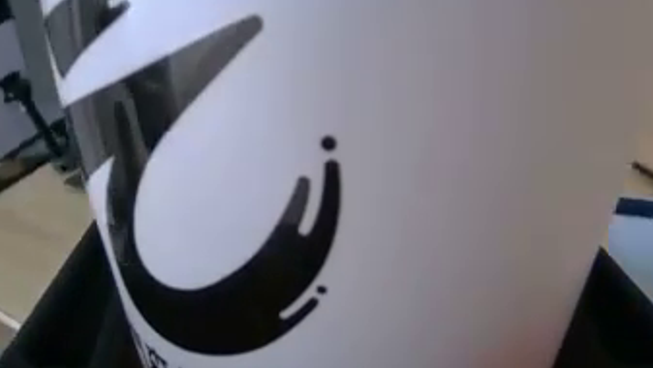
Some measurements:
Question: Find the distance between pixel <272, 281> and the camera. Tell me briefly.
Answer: Looking through the camera, pixel <272, 281> is about 6.5 centimeters away.

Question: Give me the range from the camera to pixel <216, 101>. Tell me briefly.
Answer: Pixel <216, 101> appears at a camera distance of 5.9 centimeters.

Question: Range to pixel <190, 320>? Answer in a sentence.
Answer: From the look of it, pixel <190, 320> is 7.0 centimeters from the camera.

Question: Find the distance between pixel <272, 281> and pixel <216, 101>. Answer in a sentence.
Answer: A string stretched from pixel <272, 281> to pixel <216, 101> would measure 1.9 centimeters.

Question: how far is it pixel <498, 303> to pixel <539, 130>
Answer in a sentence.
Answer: In the real scene, pixel <498, 303> and pixel <539, 130> are separated by 2.0 centimeters, point to point.

